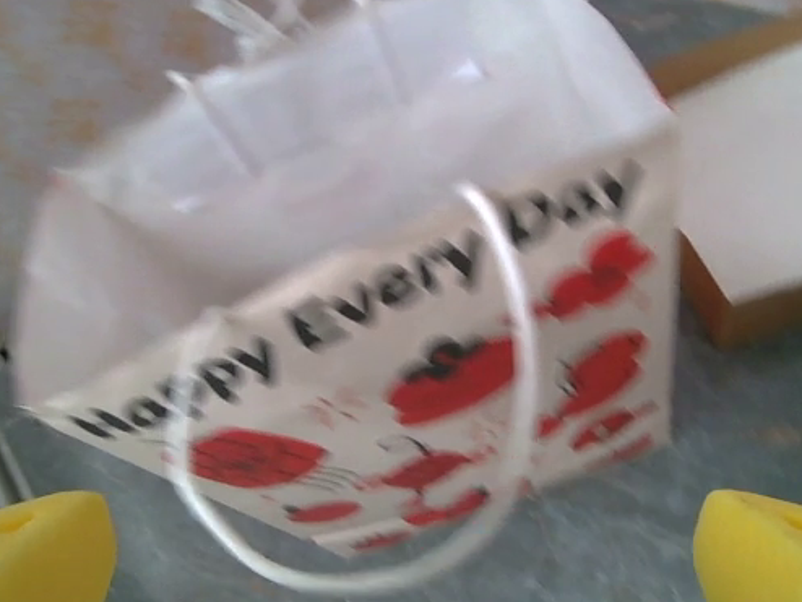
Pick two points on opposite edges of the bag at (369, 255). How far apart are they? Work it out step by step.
Actual size ≈ 22.4 cm
Endpoints: (22, 293), (672, 222)
Size in the image = √((672 − 22)² + (293 − 222)²) = 654 px
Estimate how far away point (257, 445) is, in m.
0.23
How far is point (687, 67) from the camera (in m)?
0.48
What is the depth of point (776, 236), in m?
0.40
